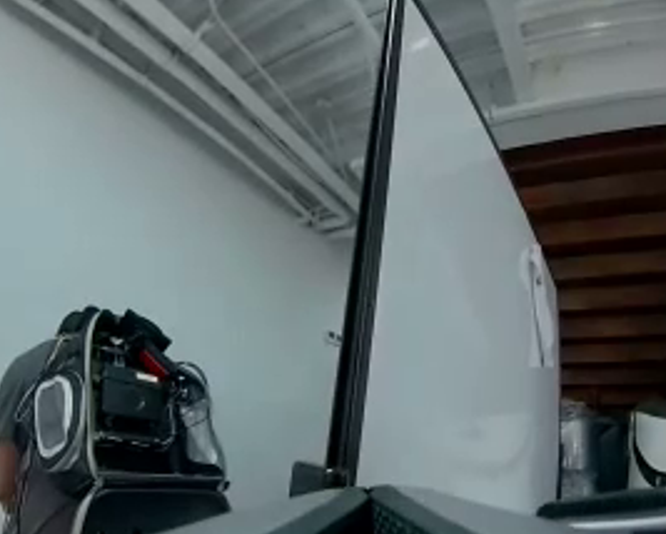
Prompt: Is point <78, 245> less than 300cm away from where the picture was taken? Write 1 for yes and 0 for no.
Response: 1

